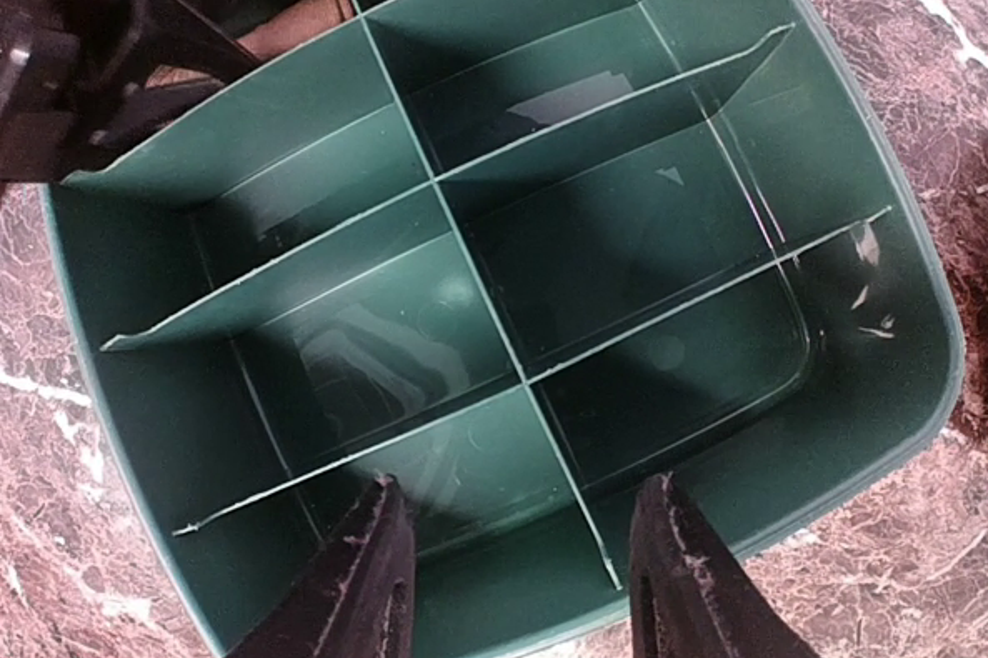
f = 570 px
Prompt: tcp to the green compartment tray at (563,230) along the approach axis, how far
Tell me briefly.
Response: 142mm more.

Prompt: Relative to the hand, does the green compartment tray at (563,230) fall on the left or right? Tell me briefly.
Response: Should be right.

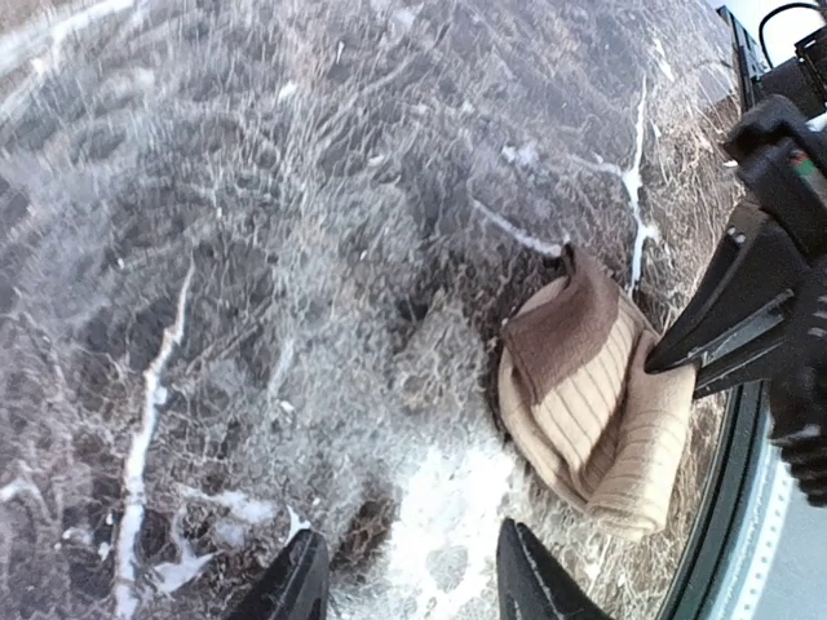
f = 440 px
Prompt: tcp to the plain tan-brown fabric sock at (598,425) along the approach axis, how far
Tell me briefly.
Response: 43mm more.

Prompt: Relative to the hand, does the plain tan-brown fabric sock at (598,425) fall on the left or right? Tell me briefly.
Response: Should be right.

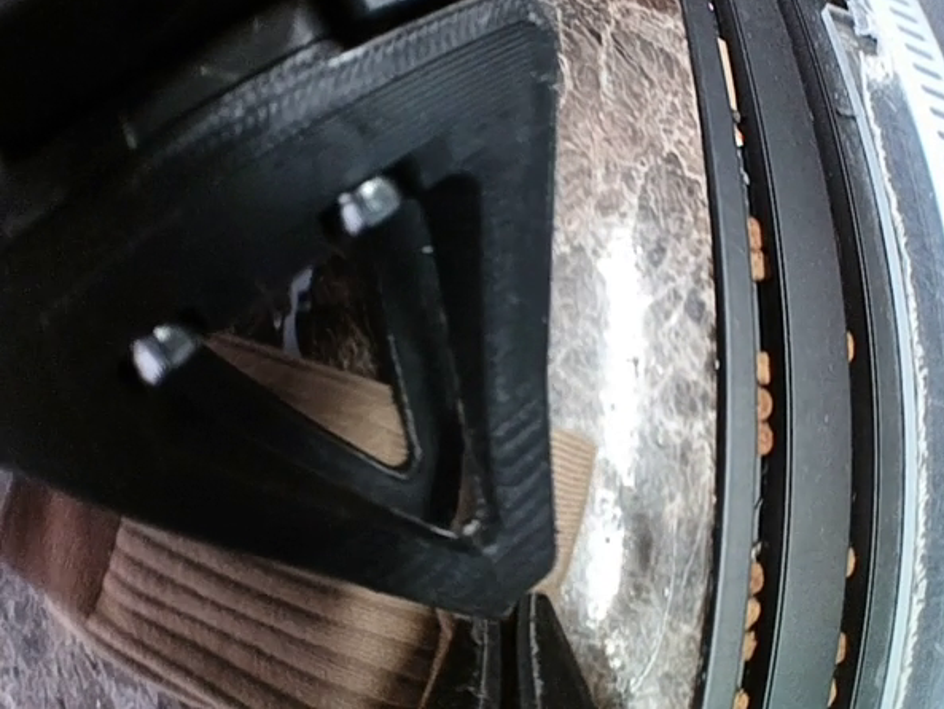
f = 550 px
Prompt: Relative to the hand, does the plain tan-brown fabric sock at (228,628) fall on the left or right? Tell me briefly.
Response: Should be left.

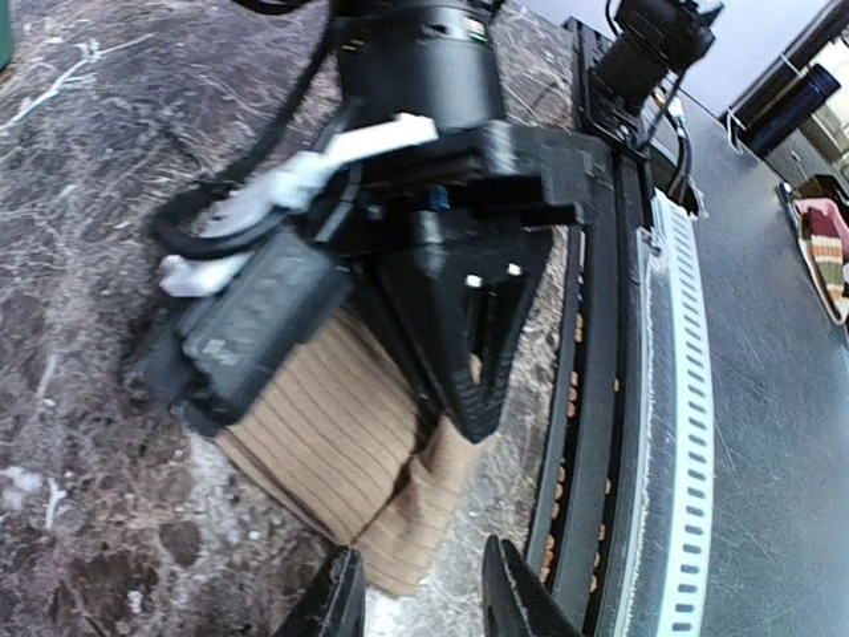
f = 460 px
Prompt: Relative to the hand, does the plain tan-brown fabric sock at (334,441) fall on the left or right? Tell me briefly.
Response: Should be left.

